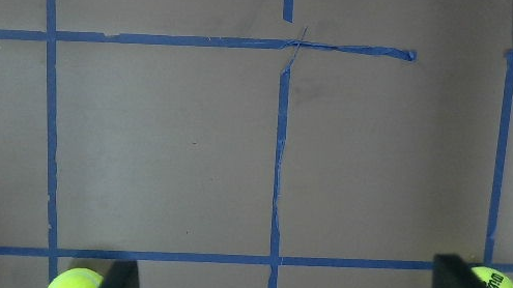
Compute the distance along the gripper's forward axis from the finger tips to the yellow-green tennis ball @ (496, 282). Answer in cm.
32.6 centimetres or so.
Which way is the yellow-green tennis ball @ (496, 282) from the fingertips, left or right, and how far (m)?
0.246 metres to the right, more or less.
